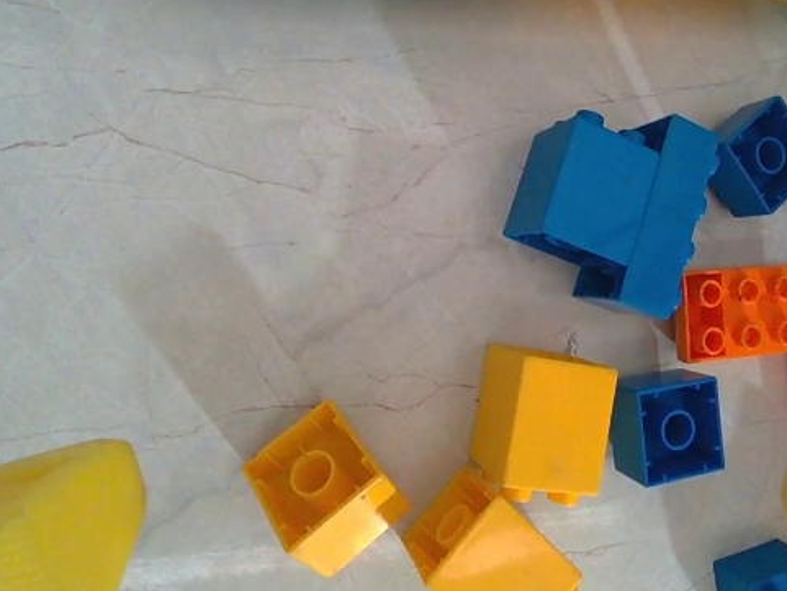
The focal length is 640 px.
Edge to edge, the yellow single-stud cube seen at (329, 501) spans 1.2 in.
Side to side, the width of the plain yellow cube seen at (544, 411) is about 1.6 in.
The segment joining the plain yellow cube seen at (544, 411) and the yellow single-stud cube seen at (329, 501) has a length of 2.6 in.
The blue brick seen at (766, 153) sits 9.3 in from the camera.
